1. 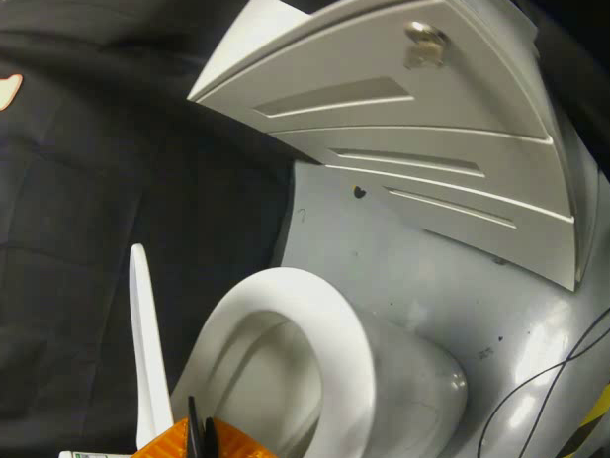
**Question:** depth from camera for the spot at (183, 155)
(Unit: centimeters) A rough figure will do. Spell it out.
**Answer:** One hundred six centimetres

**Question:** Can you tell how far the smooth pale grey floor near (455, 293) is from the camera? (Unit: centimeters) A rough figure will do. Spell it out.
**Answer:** Sixty-six centimetres

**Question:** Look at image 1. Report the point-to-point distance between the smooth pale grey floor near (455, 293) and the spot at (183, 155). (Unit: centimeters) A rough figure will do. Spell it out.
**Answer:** Ninety-six centimetres

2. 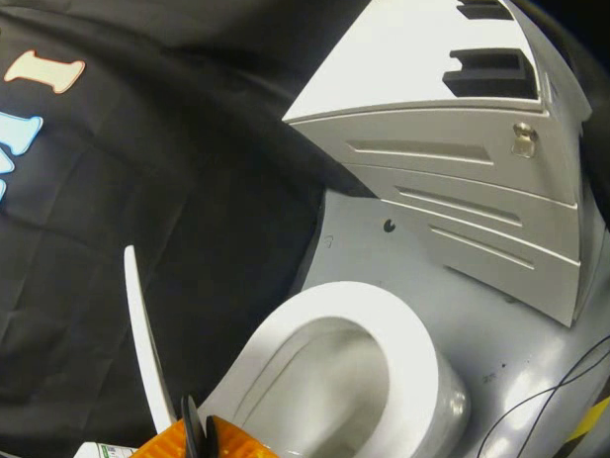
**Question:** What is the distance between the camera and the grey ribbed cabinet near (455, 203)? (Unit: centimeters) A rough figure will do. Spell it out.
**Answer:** Forty-five centimetres

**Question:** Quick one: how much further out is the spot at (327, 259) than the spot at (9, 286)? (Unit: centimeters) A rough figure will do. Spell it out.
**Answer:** Sixty centimetres

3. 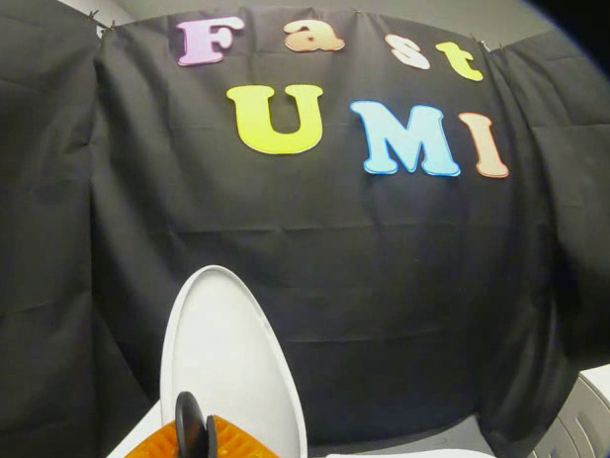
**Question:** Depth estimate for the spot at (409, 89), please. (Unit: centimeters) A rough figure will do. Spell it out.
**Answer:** One hundred ten centimetres

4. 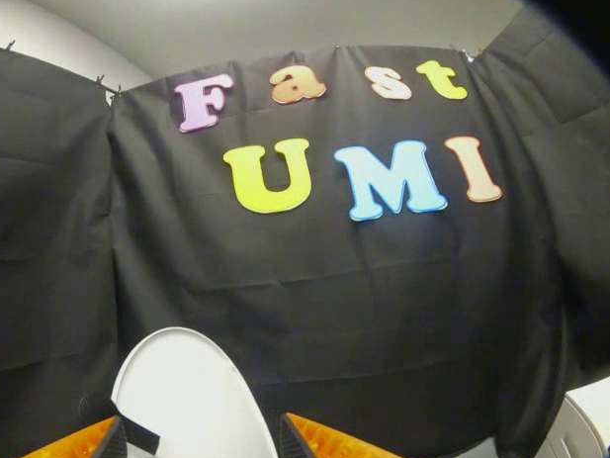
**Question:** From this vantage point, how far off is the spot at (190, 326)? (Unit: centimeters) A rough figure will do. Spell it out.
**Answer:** One hundred five centimetres

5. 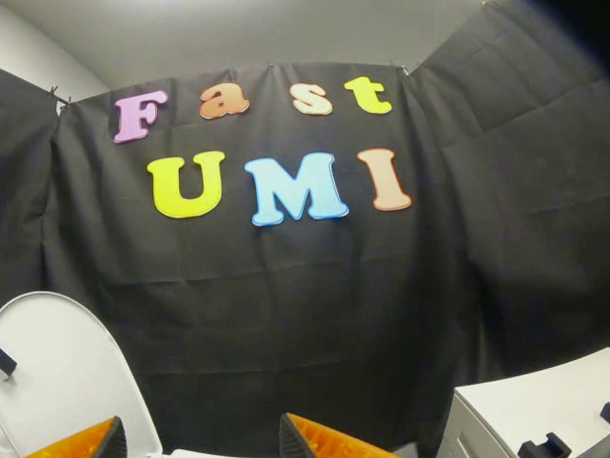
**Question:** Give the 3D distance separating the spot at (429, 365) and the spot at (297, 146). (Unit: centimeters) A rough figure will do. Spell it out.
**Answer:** One hundred fifteen centimetres

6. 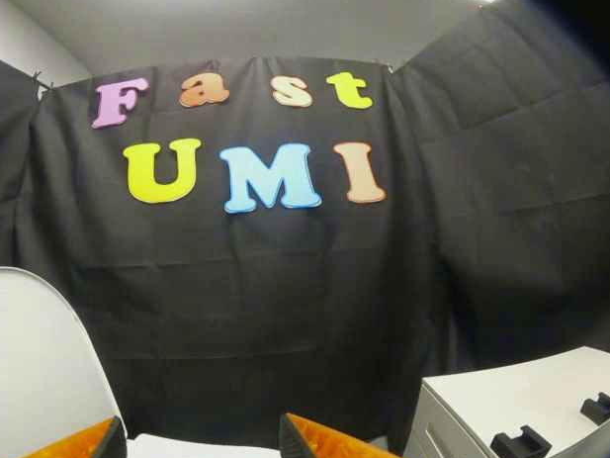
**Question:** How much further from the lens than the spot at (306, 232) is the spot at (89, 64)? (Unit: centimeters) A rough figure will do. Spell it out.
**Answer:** Eighty-four centimetres

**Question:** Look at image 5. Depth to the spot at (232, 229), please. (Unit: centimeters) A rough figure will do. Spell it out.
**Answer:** One hundred eighteen centimetres

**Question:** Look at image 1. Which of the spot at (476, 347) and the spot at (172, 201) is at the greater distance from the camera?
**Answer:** The spot at (172, 201)

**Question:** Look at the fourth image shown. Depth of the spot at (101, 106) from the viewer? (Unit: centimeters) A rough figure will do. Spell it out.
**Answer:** One hundred twenty-three centimetres

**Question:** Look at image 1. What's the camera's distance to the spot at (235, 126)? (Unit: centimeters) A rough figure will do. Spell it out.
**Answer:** One hundred twenty-two centimetres

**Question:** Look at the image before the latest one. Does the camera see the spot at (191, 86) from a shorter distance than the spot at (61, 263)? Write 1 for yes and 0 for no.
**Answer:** 0

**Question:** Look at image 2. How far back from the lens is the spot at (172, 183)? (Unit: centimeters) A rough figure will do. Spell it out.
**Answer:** One hundred two centimetres

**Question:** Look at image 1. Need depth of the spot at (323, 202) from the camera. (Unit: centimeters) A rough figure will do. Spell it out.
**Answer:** One hundred fourteen centimetres

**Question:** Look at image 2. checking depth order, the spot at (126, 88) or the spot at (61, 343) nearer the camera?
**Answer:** The spot at (61, 343)

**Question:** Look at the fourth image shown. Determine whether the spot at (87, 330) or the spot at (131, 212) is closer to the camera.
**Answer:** The spot at (87, 330)

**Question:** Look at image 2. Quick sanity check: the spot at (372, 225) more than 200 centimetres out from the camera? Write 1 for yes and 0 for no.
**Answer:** 0

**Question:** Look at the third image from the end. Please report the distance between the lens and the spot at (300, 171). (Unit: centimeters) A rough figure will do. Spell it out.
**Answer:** One hundred seventeen centimetres

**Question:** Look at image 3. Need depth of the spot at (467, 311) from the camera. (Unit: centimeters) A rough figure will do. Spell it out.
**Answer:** One hundred nine centimetres

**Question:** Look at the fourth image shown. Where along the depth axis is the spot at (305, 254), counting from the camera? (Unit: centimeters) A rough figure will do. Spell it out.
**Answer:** One hundred ten centimetres

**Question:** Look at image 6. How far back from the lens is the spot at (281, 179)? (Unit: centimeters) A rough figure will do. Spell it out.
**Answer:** One hundred twenty-five centimetres

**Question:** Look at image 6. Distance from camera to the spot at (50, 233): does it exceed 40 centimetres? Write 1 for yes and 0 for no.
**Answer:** 1

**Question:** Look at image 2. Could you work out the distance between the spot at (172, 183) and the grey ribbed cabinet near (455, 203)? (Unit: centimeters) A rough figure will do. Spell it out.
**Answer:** Eighty-eight centimetres

